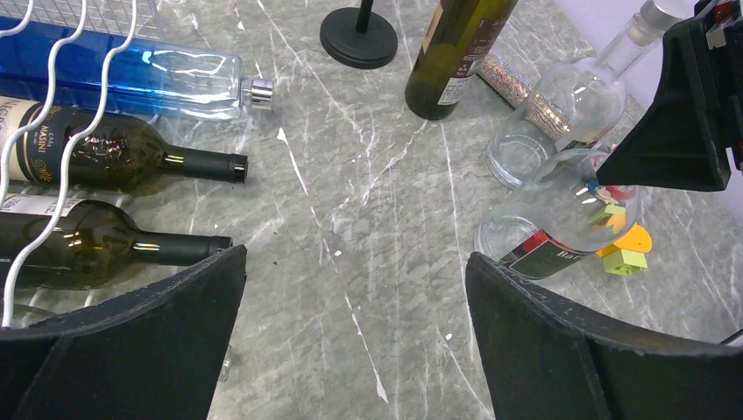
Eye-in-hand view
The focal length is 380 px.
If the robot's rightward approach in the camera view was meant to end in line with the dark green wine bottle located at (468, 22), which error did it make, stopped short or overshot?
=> Stopped short
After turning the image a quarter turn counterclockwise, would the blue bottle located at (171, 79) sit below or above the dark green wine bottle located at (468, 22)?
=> Below
